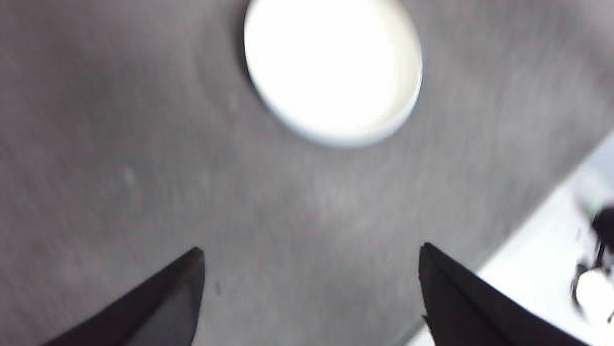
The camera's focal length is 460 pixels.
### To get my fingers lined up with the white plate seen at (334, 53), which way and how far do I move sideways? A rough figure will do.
In the left-right direction, the white plate is displaced from the claw by 2 centimetres right.

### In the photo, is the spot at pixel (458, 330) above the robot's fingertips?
No.

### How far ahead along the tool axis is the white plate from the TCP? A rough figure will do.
In the gripper's forward direction, the gap from the tips to the white plate measures 42 centimetres.

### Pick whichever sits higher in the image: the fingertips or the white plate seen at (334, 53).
In the image, the white plate seen at (334, 53) appears higher than the fingertips.

